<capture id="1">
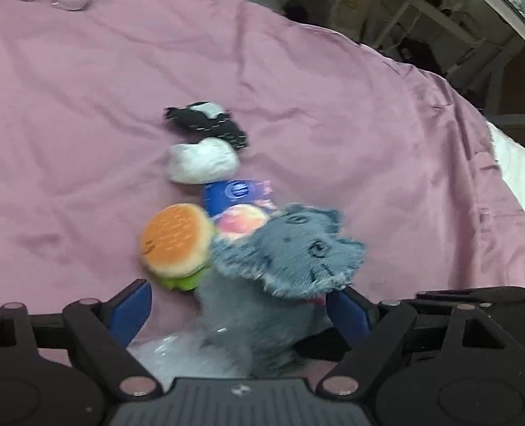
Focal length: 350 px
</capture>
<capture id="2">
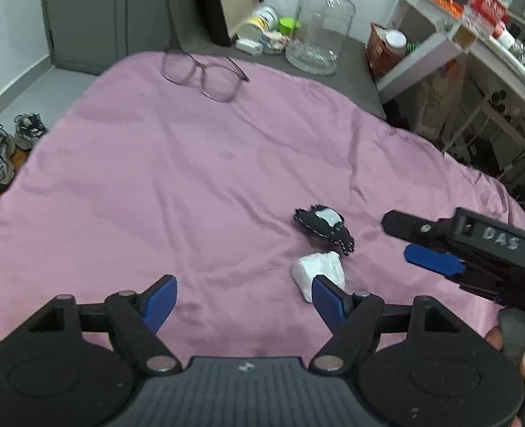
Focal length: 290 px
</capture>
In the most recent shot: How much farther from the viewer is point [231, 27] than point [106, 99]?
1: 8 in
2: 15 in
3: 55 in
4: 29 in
1
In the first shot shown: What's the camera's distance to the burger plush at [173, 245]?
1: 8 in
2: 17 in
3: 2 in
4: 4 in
1
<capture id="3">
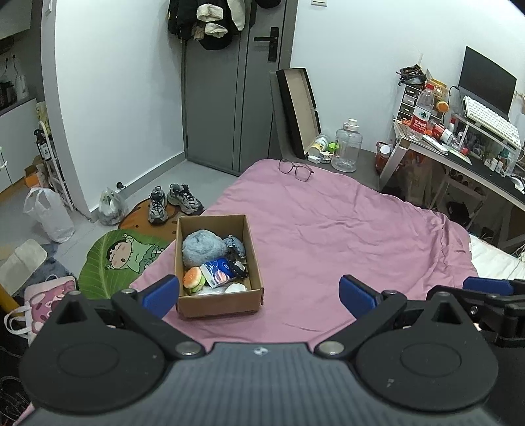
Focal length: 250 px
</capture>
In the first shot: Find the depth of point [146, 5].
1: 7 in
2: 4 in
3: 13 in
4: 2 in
3
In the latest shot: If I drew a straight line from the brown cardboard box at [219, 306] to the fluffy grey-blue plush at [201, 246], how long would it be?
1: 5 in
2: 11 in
1
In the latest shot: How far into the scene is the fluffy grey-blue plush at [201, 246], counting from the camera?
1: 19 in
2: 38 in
1
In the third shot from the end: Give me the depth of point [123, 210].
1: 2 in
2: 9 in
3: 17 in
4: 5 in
2
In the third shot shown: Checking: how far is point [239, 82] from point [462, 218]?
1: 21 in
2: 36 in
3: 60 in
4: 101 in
3
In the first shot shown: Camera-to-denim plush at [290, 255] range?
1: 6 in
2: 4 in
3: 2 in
1
